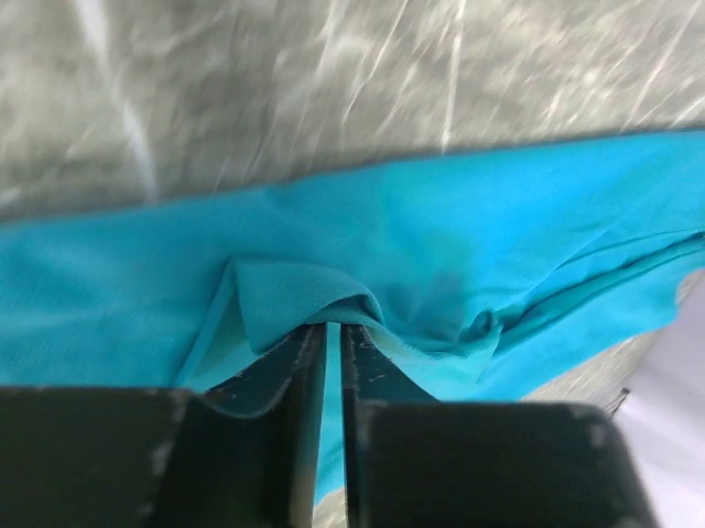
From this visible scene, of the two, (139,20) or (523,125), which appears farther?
(523,125)

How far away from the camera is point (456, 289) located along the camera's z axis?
0.222m

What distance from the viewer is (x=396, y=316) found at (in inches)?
8.04

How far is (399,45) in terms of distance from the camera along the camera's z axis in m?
0.135

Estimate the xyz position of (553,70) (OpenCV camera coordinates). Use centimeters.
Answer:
(8.5, -8.3, 18.0)

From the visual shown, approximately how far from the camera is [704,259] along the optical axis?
1.392ft

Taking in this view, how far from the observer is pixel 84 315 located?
11.7 centimetres

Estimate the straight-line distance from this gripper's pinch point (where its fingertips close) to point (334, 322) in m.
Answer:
0.021

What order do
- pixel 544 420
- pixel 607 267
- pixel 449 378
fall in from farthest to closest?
pixel 607 267, pixel 449 378, pixel 544 420

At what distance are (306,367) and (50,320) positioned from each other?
7.2 cm

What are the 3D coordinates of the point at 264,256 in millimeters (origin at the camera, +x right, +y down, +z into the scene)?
(-29, -3, 146)

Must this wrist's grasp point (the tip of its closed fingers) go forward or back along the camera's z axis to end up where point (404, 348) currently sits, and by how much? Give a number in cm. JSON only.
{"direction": "forward", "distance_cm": 4.2}

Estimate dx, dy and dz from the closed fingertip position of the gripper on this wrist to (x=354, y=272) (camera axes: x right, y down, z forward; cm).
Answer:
(0.7, -1.5, 2.4)

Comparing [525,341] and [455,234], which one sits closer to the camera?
[455,234]

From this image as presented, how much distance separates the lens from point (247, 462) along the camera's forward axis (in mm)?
47

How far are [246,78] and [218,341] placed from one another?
84 mm

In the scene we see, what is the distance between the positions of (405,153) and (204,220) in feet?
0.257

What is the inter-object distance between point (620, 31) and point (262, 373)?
0.213 m

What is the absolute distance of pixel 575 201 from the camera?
23.8 cm

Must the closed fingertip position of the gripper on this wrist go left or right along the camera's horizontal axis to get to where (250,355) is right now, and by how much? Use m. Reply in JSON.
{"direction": "left", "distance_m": 0.031}

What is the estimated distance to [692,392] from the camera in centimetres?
62.3

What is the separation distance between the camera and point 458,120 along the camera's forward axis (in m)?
0.166

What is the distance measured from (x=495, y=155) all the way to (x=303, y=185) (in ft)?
0.304

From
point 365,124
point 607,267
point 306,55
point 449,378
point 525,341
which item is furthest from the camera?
point 607,267

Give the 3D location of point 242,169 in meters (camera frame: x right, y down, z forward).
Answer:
(-0.033, -0.029, 0.130)

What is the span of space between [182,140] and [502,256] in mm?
174

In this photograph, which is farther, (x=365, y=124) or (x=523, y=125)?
(x=523, y=125)
